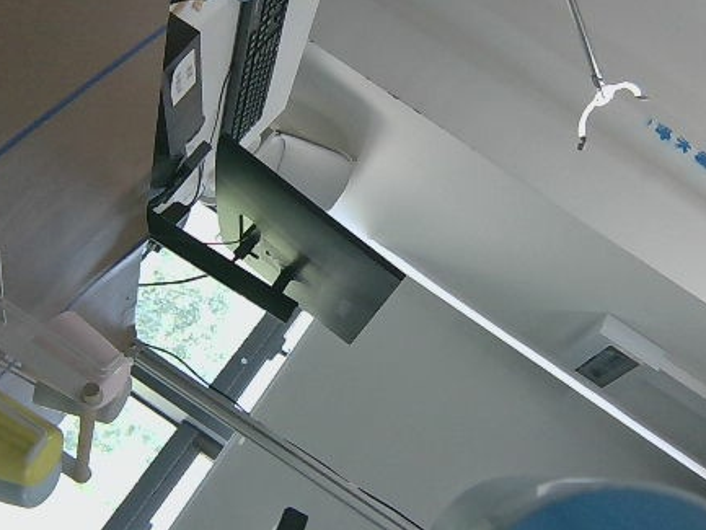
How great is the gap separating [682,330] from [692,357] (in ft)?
0.473

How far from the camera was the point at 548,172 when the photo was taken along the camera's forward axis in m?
2.382

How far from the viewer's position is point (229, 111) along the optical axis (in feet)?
4.630

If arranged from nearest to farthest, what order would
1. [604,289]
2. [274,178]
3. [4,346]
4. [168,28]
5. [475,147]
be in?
[4,346] → [168,28] → [274,178] → [475,147] → [604,289]

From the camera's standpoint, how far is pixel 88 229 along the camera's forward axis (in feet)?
2.981

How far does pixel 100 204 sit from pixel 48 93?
10.22 inches

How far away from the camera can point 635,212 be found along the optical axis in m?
2.393

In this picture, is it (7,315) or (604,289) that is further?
(604,289)

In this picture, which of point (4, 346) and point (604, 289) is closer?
point (4, 346)

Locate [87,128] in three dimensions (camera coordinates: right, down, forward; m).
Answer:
(-0.261, -0.135, 0.749)

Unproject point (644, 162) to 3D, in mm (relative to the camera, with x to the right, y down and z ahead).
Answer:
(966, -340, 2479)

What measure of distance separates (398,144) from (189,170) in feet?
4.482

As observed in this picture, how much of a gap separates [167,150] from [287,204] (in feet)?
0.665

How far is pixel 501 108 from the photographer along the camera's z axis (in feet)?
7.999

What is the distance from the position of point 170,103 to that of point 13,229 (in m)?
0.323

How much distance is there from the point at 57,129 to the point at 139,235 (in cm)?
38.8

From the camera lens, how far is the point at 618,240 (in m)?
2.337

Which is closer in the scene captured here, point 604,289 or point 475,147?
point 475,147

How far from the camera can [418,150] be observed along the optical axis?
2.487 metres

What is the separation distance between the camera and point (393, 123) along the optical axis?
2.447 metres

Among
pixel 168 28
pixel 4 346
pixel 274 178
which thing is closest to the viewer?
pixel 4 346

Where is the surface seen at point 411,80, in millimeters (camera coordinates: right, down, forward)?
(187, -588, 2403)

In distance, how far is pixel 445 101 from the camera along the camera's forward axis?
2.399m
